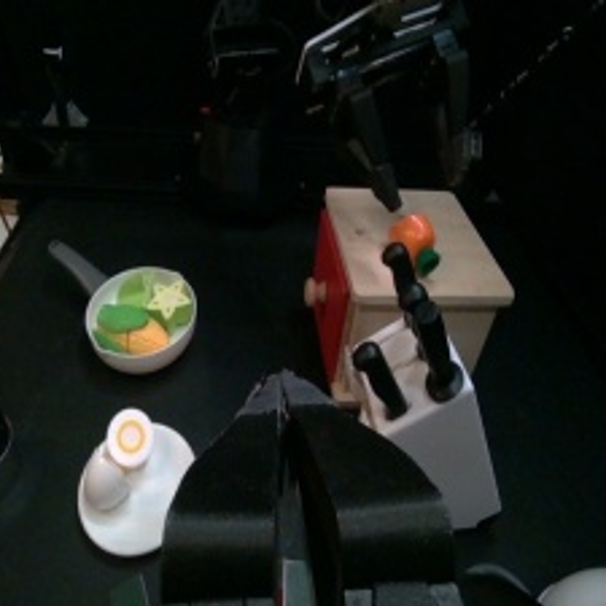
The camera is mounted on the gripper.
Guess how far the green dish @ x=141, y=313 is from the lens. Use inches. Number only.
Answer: 19.8
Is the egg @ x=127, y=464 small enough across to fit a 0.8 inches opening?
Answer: no
